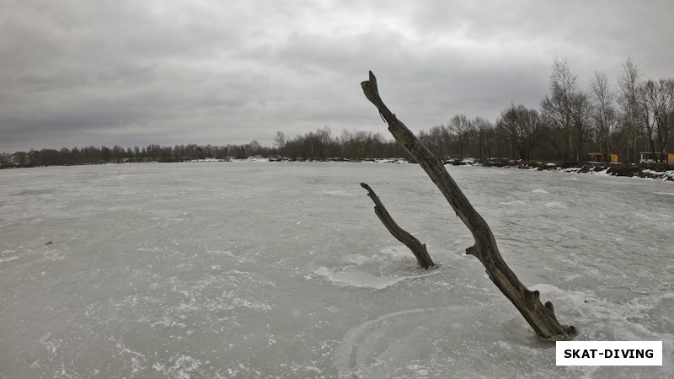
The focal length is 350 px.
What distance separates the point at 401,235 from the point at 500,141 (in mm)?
70162

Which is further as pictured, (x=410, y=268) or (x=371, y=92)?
(x=410, y=268)

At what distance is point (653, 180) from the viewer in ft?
81.7

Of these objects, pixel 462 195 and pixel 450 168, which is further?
pixel 450 168

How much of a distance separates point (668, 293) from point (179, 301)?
21.9 feet

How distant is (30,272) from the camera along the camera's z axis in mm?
6062

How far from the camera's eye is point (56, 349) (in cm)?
369

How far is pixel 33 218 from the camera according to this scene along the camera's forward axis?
10977mm

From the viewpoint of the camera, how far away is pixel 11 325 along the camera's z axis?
4.25 meters

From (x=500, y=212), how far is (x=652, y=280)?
652 centimetres

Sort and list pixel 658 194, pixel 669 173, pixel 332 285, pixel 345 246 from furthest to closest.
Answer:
pixel 669 173 → pixel 658 194 → pixel 345 246 → pixel 332 285

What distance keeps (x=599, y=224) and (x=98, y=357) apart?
37.6 ft

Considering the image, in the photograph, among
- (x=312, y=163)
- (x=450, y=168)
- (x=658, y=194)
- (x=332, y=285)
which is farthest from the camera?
(x=312, y=163)

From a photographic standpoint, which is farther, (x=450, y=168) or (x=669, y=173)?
(x=450, y=168)

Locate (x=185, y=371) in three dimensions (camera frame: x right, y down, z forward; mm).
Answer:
(-1402, 1691, 3289)

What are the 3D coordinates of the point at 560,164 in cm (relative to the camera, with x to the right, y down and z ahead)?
(2515, -279, 3988)

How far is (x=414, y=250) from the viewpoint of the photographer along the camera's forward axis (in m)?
6.11

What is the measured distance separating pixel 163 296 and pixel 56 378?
1787 mm

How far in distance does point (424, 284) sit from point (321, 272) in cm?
170

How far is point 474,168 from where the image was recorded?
155 ft

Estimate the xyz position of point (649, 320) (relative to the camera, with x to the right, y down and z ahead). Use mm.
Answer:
(3613, 1516, 4105)

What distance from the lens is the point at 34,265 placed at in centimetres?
641

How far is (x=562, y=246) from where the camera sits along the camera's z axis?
24.7 feet
